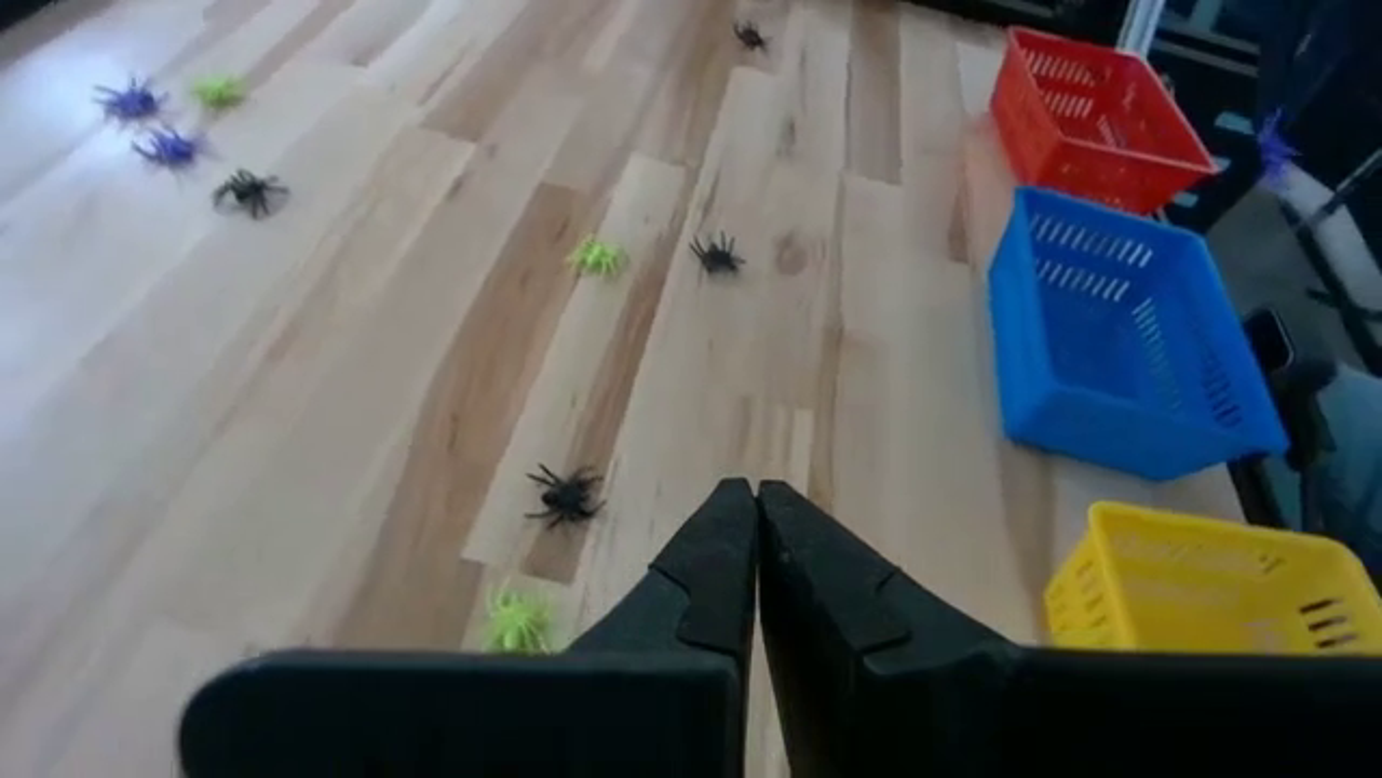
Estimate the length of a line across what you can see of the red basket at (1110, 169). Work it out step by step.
True size: about 15.3 cm
Edges: (994, 96), (1208, 154)
Apparent size = sqrt((1208 - 994)^2 + (154 - 96)^2) = 222 px
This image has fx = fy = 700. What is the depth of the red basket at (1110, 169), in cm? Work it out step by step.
Depth = focal length * true size / apparent size = 700 * 15.3 / 222 = 48.2 cm
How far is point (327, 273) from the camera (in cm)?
34.1
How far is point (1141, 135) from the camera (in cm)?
51.7
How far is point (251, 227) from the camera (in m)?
0.350
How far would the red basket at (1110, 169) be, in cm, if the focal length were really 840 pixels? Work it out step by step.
Depth = focal length * true size / apparent size = 840 * 15.3 / 222 = 57.9 cm
